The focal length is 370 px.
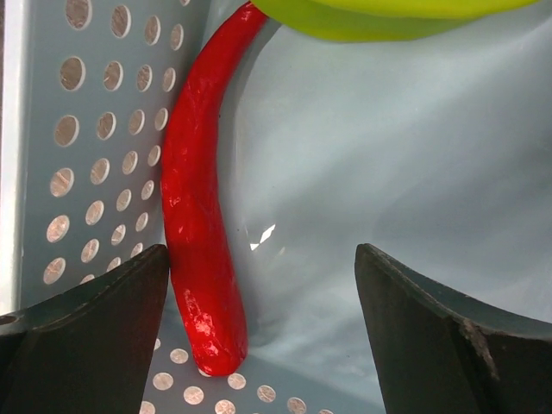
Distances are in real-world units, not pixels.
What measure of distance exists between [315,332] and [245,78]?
4.71 inches

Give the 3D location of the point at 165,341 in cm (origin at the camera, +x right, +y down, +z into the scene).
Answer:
(-5.4, 6.5, 17.8)

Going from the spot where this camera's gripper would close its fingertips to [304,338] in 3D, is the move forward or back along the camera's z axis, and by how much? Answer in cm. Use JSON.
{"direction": "forward", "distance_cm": 3.2}

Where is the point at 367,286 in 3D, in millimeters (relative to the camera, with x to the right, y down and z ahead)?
(32, 28, 130)

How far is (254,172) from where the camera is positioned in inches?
6.31

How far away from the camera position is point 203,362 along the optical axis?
0.157m

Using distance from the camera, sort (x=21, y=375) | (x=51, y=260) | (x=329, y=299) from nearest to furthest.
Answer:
(x=21, y=375) < (x=51, y=260) < (x=329, y=299)

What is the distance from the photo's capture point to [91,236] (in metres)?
0.122

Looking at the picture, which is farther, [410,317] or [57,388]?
[410,317]

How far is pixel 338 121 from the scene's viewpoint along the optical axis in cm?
14.7

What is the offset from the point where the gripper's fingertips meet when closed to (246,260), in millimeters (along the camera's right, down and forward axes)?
(-8, 8, 25)

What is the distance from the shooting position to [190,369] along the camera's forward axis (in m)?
0.169

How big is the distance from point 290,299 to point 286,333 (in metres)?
0.019

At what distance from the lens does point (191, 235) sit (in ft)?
0.479

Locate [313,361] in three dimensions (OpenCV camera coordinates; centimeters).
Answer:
(1.9, 7.7, 18.5)

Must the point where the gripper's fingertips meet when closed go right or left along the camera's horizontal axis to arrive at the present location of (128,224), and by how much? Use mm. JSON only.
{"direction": "left", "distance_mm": 51}

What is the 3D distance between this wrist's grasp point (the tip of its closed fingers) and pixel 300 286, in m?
0.035

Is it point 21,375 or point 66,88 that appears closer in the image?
point 21,375

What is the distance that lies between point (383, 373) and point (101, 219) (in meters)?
0.104

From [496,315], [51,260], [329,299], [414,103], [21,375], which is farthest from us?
[329,299]

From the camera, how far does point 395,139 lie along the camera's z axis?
0.145 metres

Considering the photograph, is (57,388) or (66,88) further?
(66,88)

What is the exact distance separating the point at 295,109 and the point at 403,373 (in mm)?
100

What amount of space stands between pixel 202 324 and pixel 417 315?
0.093 m

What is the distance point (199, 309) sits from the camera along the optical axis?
15.1 centimetres

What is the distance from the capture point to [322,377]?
185mm
